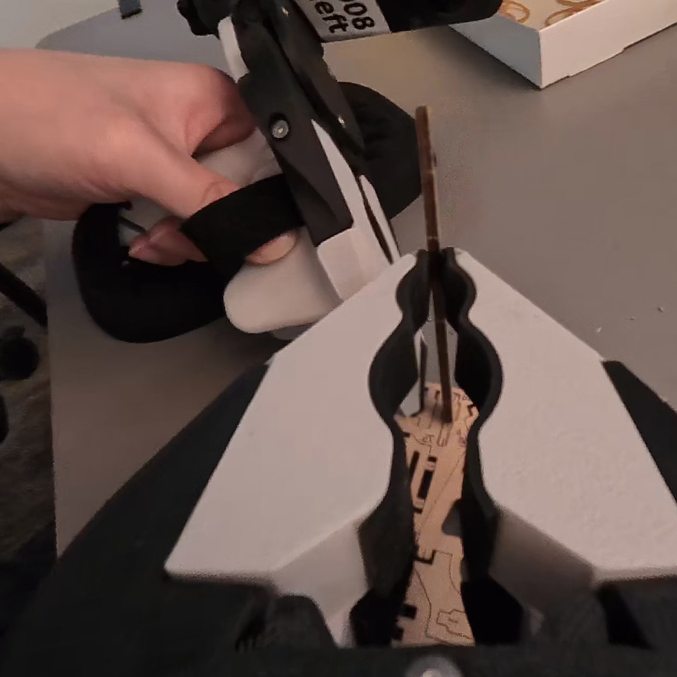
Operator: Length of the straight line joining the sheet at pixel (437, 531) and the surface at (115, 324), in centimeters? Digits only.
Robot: 17
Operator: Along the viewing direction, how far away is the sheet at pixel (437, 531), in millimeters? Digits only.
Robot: 173
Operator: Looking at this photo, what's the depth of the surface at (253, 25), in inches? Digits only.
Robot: 7
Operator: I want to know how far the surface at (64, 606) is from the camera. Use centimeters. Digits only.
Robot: 7
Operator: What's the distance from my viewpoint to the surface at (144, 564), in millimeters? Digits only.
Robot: 72
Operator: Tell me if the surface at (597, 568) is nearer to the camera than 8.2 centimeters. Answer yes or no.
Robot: Yes
